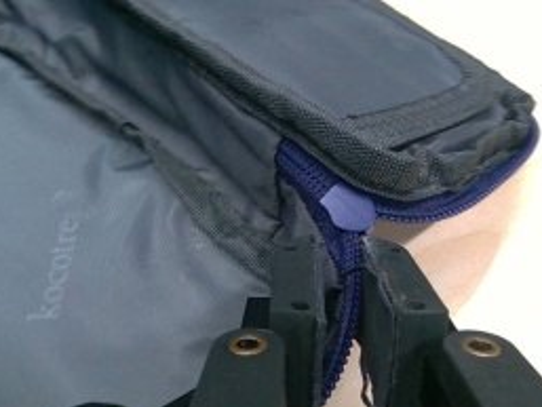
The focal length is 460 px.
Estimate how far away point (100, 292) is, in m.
0.120
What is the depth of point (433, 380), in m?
0.074
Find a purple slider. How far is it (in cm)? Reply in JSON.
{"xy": [349, 207], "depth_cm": 10.7}
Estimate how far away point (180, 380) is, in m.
0.105
